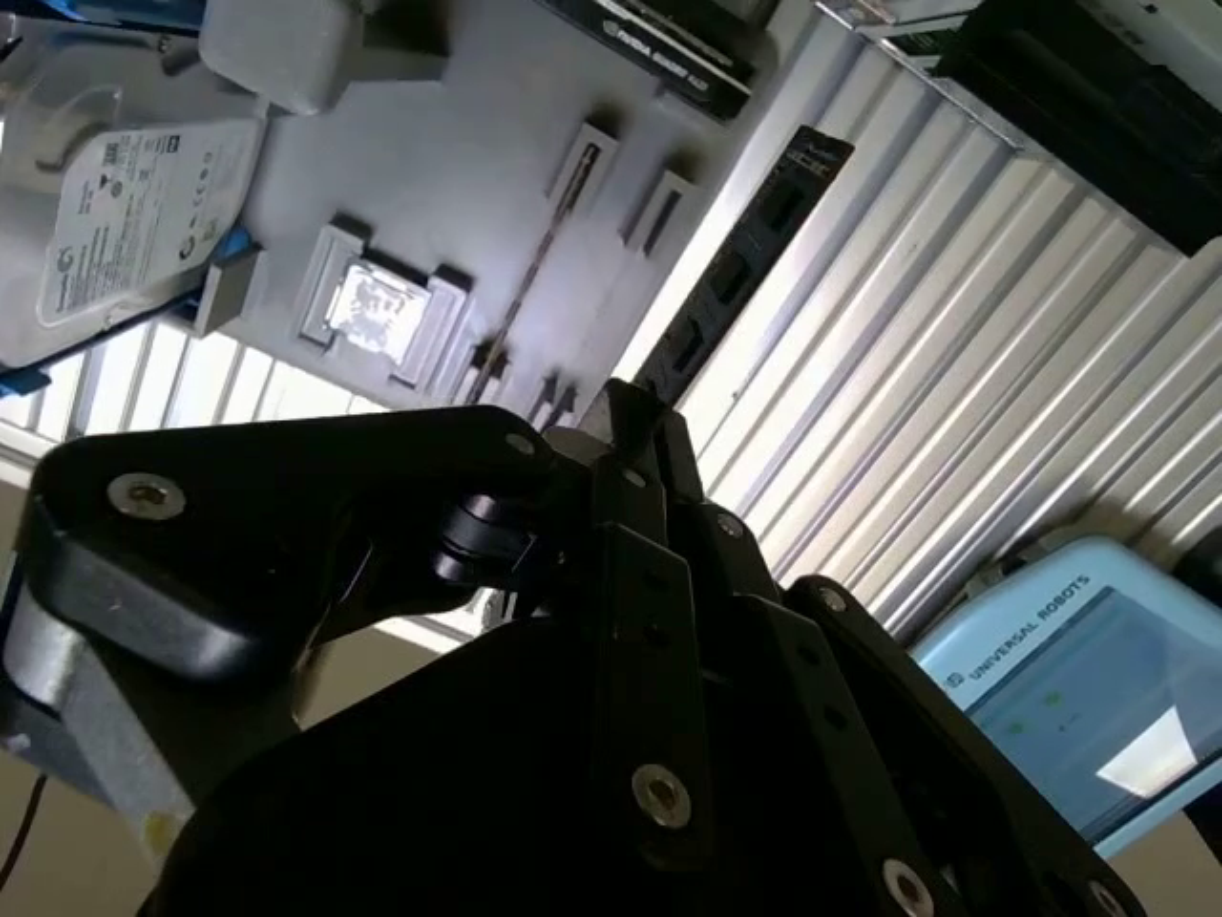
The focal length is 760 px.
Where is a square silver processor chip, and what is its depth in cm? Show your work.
Pixel: (379, 306)
Edge pixels: (336, 290), (416, 330)
Span in the image = √((416 - 336)² + (330 - 290)²) = 89 px
Real span ≈ 3.7 cm
Depth = focal length × real span / span in the image = 760 × 3.7 / 89 = 31.6 cm
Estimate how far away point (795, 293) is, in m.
0.34
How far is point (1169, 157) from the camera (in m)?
0.18
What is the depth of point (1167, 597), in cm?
38.0
